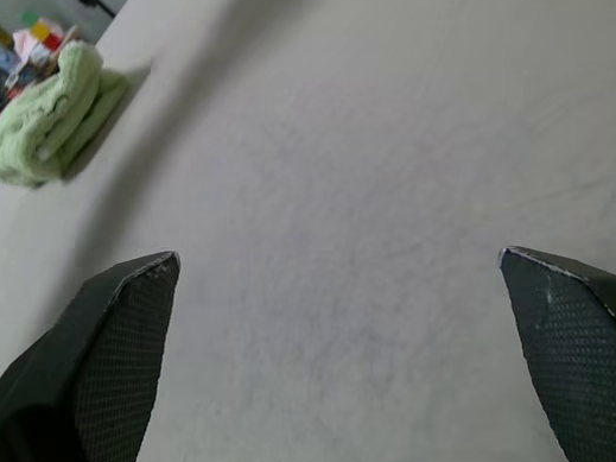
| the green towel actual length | 17.6 cm |
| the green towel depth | 45.1 cm |
